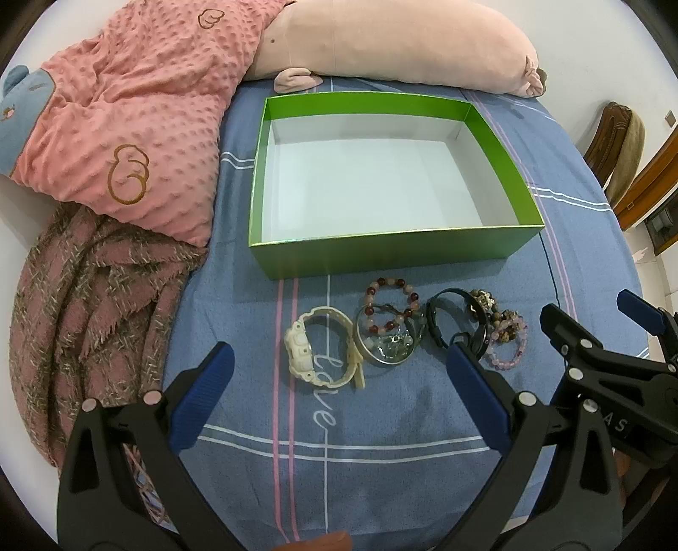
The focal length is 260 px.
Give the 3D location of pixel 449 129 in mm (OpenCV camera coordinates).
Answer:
(161, -204, 316)

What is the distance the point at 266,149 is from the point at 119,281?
0.668 feet

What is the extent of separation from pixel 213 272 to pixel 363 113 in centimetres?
26.2

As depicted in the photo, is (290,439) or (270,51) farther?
(270,51)

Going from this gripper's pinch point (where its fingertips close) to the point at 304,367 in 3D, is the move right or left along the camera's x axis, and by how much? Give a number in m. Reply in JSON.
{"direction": "left", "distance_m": 0.026}

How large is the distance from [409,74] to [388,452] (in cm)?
55.4

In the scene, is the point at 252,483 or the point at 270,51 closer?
the point at 252,483

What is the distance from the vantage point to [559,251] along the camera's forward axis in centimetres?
27.2

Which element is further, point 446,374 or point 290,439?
point 446,374

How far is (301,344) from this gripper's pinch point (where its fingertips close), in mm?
65

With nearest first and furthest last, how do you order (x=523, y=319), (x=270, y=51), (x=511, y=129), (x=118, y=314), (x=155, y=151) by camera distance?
(x=118, y=314)
(x=155, y=151)
(x=523, y=319)
(x=270, y=51)
(x=511, y=129)

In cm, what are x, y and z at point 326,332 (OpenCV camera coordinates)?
(-1.2, 5.6, 23.1)

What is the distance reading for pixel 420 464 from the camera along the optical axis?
0.182 meters

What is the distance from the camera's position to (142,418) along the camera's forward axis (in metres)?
0.053

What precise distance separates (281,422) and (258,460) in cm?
4.6

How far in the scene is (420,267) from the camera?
0.257 metres

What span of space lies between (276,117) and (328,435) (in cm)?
35.4

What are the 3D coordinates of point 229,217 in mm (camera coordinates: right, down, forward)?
(-123, -60, 271)

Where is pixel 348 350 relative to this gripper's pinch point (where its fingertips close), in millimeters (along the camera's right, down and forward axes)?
(8, 35, 90)

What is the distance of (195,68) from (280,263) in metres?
0.316

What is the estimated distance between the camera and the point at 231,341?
0.731 feet

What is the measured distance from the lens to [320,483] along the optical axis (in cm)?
17.5

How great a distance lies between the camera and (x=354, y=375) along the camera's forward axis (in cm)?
21.6

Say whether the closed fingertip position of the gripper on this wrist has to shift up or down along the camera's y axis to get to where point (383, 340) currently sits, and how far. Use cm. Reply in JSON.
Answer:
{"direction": "down", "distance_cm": 2.8}

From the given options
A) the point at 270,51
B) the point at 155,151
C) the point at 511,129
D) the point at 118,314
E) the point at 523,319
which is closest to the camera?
the point at 118,314

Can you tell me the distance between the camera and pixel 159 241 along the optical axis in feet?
0.723

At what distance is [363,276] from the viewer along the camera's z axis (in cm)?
25.2
